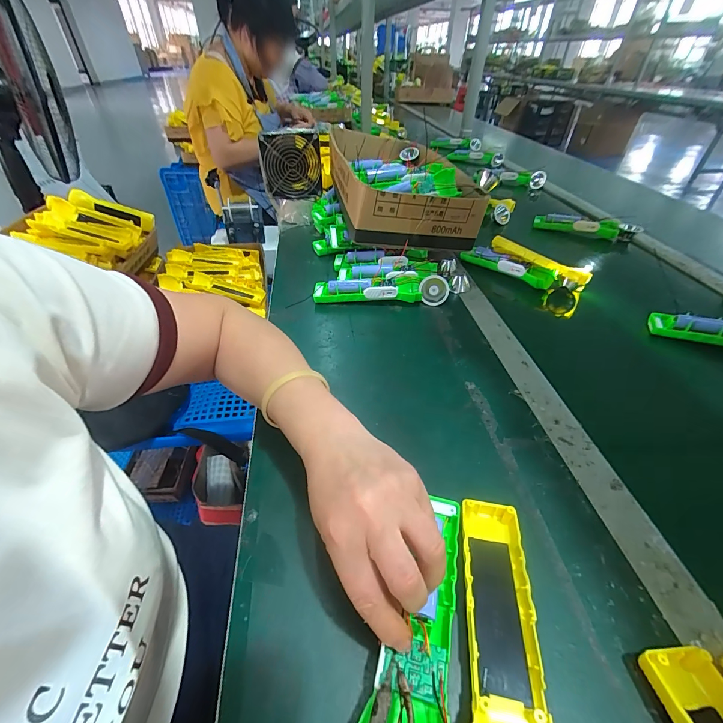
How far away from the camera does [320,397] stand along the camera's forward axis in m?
0.277

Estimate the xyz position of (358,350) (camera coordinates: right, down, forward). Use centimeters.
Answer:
(-0.4, -1.4, 46.6)

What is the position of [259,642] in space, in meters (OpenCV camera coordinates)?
(-0.069, 0.188, 0.231)

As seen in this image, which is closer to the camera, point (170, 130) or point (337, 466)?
point (337, 466)

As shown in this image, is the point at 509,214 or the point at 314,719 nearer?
the point at 314,719

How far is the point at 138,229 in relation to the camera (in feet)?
2.686

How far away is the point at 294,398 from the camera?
0.898ft

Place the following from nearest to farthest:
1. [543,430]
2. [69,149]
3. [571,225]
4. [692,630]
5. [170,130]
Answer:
1. [692,630]
2. [543,430]
3. [571,225]
4. [69,149]
5. [170,130]

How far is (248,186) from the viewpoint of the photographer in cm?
148.6

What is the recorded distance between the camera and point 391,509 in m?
0.196

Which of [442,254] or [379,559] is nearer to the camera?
[379,559]

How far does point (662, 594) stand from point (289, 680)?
0.883 feet

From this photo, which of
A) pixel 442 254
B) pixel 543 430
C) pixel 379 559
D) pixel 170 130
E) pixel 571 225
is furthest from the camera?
pixel 170 130

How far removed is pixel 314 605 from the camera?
24.6cm

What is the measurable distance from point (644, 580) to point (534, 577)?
0.081 meters

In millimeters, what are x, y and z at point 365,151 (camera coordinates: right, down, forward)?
(10, -552, 905)

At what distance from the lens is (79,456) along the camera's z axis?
7.12 inches

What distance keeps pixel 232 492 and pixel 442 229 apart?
0.827m

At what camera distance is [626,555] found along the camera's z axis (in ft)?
0.887

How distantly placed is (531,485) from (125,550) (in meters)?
0.312

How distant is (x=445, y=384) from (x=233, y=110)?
4.558 ft

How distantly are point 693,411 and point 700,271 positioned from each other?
0.906ft

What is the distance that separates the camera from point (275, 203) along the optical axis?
31.18 inches
